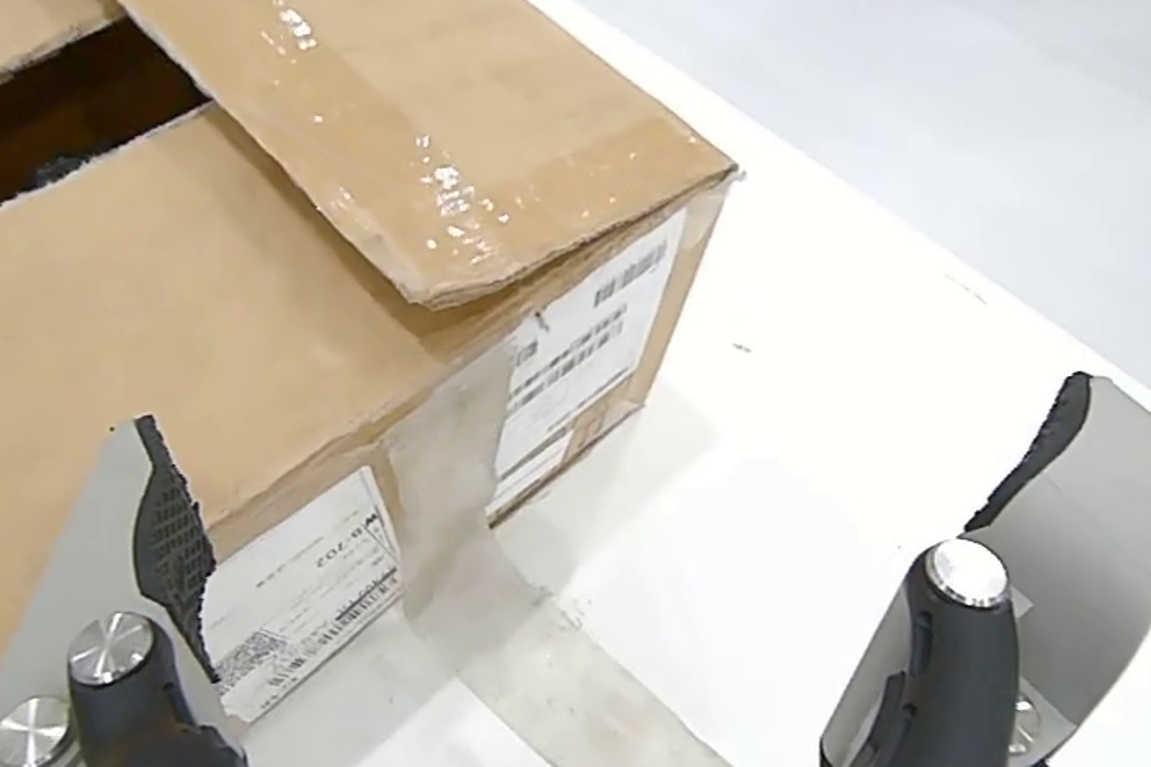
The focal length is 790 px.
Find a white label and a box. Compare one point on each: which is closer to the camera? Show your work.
White label: at (587, 342), depth ≈ 26.3 cm
Box: at (100, 120), depth ≈ 38.7 cm
Comparison: 26.3 < 38.7
Answer: white label
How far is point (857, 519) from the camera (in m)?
0.365
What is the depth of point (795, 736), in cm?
31.1
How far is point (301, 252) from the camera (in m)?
0.215
